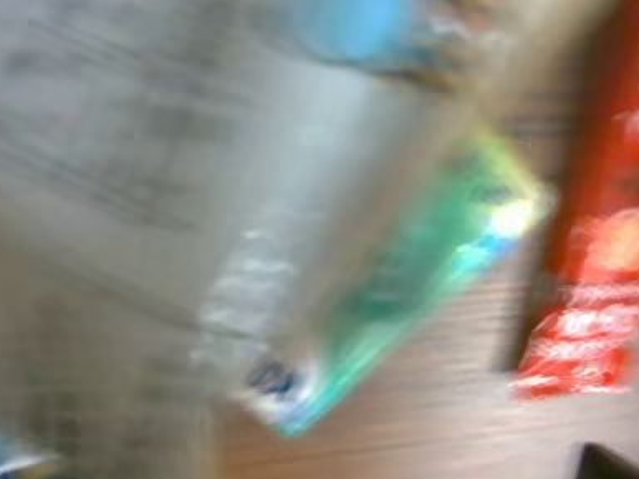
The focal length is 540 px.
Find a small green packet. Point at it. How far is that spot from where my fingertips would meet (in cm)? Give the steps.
Where the fingertips would meet: at (343, 477), depth ≈ 9.5 cm
Small green packet: at (484, 203), depth ≈ 12.7 cm
Forward = object depth − fingertip depth = 12.7 − 9.5 = 3.2 cm
Right of the fingertips ≈ 3.3 cm
Down from the fingertips ≈ -5.3 cm
Straight-line distance = √(forward² + right² + down²) = √(3.2² + 3.3² + (-5.3)²) = 7.0 cm
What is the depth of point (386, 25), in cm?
10.8
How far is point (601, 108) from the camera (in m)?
0.124
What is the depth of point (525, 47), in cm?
11.5
